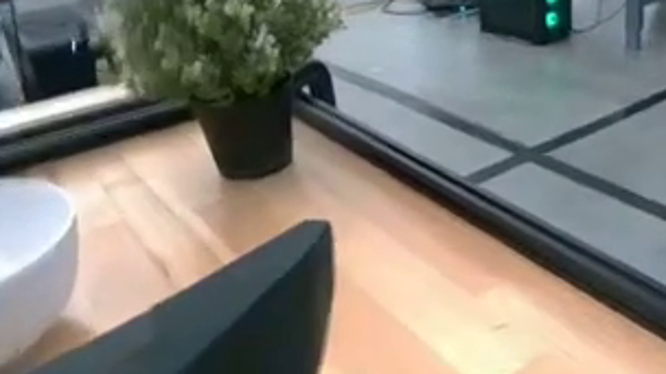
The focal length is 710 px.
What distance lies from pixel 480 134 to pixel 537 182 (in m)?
0.437

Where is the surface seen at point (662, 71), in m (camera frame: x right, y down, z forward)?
(1.453, -0.512, 2.912)

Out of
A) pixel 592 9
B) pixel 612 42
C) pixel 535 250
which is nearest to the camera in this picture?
pixel 535 250

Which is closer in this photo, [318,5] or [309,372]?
[309,372]

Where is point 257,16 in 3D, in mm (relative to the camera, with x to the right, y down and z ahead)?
(-54, -129, 545)

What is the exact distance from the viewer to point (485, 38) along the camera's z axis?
362.6 centimetres

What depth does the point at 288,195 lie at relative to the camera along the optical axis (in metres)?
0.606

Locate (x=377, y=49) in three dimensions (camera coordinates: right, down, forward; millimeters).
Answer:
(241, -719, 3681)

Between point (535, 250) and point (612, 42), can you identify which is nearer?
point (535, 250)

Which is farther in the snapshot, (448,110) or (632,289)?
(448,110)

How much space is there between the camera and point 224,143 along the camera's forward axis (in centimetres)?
62.4

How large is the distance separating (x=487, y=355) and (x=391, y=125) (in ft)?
7.967

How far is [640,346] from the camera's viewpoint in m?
0.377

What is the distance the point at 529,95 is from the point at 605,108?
0.343m

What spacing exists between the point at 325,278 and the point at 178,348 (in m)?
0.032

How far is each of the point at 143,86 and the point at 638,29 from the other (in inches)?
123.71

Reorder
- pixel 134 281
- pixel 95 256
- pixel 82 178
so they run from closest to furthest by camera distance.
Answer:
pixel 134 281, pixel 95 256, pixel 82 178

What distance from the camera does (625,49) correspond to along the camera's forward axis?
3194 millimetres

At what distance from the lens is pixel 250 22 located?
0.547 m

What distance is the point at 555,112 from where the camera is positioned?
2.680m

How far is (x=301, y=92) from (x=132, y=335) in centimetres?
70.8

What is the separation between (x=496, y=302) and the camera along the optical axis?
17.17 inches

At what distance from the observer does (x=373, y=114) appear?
2913 millimetres
